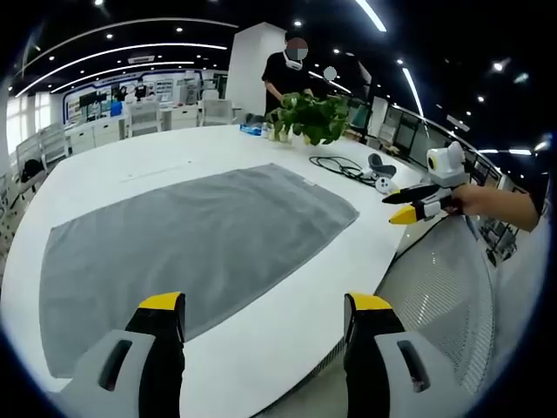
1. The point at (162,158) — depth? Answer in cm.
Somewhere near 55.0 cm.
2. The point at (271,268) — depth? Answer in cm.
Somewhere near 26.8 cm.
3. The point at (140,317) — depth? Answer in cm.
Somewhere near 6.5 cm.
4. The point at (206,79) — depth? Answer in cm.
Somewhere near 471.1 cm.
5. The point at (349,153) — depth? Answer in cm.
Somewhere near 105.0 cm.
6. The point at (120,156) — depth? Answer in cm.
Somewhere near 53.3 cm.
